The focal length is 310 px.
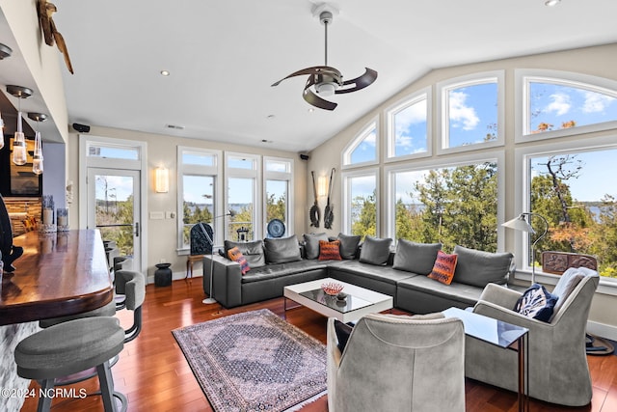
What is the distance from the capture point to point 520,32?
3156 mm

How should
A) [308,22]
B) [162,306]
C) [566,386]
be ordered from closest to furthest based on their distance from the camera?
[566,386]
[308,22]
[162,306]

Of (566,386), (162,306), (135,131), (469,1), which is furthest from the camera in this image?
(135,131)

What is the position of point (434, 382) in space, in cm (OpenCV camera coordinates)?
(59, 83, 145)

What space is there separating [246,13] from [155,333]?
340 cm

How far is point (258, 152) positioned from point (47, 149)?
351 cm

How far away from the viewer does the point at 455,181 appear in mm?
4605

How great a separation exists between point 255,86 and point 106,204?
10.1 ft

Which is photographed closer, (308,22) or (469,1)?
(469,1)

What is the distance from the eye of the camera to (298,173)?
23.3ft

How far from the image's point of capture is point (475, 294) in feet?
11.0

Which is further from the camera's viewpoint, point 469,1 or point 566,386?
point 469,1

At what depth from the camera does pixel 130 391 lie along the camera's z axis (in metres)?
2.28

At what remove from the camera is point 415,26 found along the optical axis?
10.7 ft

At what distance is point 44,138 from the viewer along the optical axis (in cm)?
348

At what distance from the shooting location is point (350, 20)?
3.24 metres

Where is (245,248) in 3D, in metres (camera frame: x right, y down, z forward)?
(-0.98, 0.66, 4.74)

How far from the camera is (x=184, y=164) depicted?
5574 millimetres

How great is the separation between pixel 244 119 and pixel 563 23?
417 centimetres

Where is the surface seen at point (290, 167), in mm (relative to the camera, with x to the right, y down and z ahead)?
(-407, -881, 6992)

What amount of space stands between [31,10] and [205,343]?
286 cm

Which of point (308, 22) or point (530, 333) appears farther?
point (308, 22)

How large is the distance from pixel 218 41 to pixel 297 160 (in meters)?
3.93
